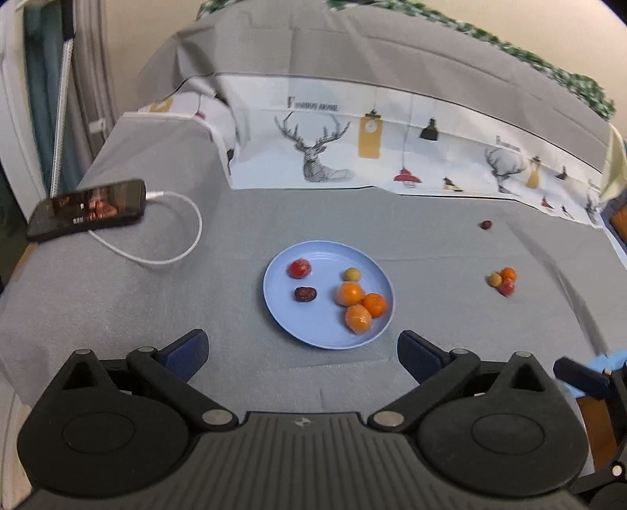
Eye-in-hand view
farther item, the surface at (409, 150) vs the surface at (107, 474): The surface at (409, 150).
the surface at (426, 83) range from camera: 61 cm.
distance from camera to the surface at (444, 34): 53 cm.
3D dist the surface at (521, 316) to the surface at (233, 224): 59 cm.
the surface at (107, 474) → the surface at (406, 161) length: 82 cm.
